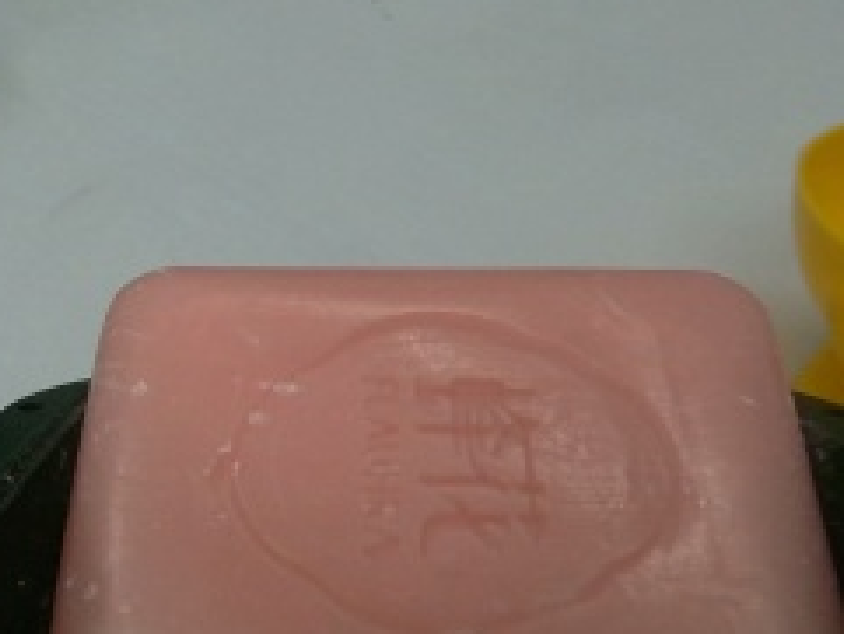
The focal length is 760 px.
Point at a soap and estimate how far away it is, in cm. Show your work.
Pixel: (446, 544)
Opposite edges: (71, 516), (817, 516)
Size in the image = 817 − 71 = 746 px
Real size ≈ 7.4 cm
Depth = focal length × real size ÷ size in the image = 760 × 7.4 ÷ 746 = 7.5 cm
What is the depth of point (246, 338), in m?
0.082
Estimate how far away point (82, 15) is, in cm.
34.0
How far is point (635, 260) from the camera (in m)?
0.218
